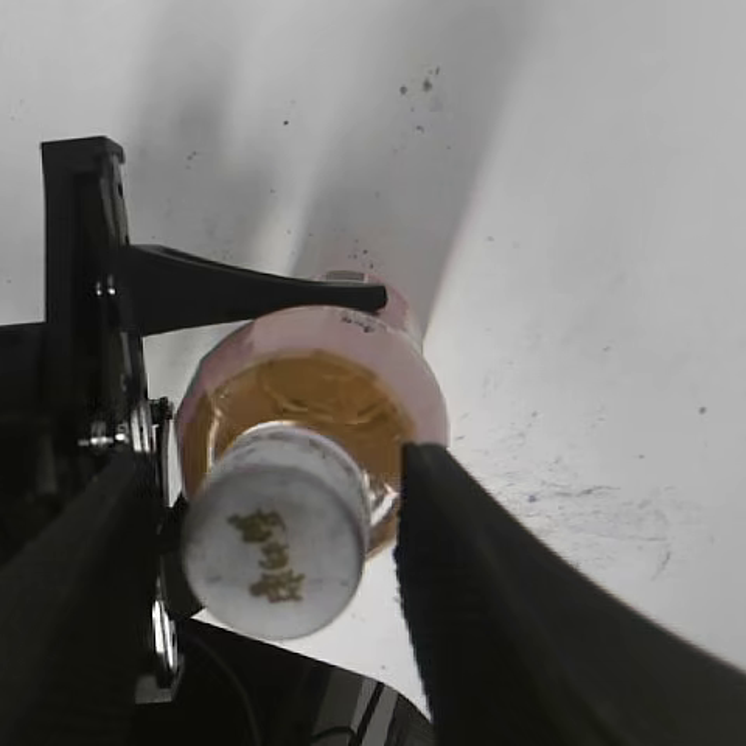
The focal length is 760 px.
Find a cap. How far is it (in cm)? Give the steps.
Pixel: (275, 538)
Opposite edges: (247, 634), (307, 430)
Span in the image = sqrt((307 - 247)^2 + (634 - 430)^2) = 213 px
True span: about 3.4 cm
Distance from the camera = focal length * true span / span in the image = 760 * 3.4 / 213 = 12.1 cm
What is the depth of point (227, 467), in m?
0.120
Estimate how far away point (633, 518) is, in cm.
32.8
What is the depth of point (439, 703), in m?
0.098
